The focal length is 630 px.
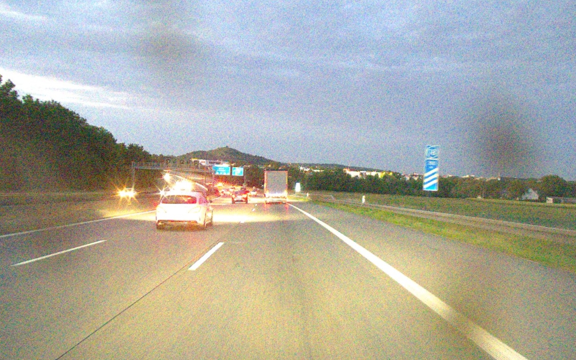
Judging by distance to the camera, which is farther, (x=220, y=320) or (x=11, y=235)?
(x=11, y=235)

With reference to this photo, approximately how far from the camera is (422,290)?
9.76 m

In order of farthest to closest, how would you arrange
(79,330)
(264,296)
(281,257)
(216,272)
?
(281,257) > (216,272) > (264,296) > (79,330)

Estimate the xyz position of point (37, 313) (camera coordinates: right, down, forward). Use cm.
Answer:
(-306, 157, 772)

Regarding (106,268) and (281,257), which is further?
(281,257)

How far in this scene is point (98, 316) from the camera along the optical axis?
760 cm

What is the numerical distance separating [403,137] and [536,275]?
66.2 ft

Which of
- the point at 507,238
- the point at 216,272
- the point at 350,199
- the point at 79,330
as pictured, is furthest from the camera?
the point at 350,199

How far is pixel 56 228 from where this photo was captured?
2496 centimetres

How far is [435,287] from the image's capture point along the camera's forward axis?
10065 millimetres

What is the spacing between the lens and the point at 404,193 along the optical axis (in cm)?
3176

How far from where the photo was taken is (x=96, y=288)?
9951mm

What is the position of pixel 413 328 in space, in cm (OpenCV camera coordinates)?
(143, 162, 712)

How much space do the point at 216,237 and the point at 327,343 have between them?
14.9 m

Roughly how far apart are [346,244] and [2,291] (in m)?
10.5

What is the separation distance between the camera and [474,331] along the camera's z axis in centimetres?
689

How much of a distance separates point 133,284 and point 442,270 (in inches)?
236

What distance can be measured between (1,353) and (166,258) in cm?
826

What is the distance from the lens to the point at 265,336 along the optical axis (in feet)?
21.6

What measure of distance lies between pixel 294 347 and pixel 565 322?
3510mm

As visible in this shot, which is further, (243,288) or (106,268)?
(106,268)

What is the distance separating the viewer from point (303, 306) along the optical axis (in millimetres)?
8327

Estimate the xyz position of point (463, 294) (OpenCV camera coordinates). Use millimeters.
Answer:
(2671, 1655, 9476)
